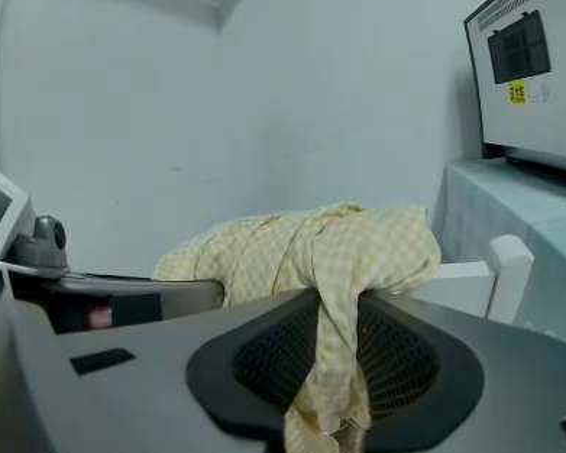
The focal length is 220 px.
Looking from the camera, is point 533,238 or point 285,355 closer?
point 285,355

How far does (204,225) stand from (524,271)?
0.947 m

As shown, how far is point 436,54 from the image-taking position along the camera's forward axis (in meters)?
0.500

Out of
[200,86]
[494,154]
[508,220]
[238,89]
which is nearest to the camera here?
[508,220]

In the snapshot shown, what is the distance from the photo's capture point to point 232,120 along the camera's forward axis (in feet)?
3.328

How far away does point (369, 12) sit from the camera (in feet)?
1.759

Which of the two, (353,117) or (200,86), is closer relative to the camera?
(353,117)

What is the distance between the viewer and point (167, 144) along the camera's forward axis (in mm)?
754

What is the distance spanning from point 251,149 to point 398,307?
3.498ft

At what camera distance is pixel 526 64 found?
0.194 metres

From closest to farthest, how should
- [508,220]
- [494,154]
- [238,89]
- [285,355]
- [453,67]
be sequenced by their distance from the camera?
[285,355] → [508,220] → [494,154] → [453,67] → [238,89]

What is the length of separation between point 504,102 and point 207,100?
1098mm

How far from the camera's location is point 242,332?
77 mm

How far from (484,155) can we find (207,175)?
1.047 metres

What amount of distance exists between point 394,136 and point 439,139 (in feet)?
0.587

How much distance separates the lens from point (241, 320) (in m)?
0.085

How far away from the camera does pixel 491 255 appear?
0.375 ft

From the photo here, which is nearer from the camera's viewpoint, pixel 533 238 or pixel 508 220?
pixel 533 238

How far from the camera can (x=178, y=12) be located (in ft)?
2.181

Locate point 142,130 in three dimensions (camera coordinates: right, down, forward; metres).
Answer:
(-0.493, -0.297, 0.671)

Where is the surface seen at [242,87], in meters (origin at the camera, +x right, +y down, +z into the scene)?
(-0.222, -0.643, 0.926)

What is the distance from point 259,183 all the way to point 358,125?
562 millimetres

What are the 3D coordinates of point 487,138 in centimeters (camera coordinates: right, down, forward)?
(60.8, -24.9, 43.8)
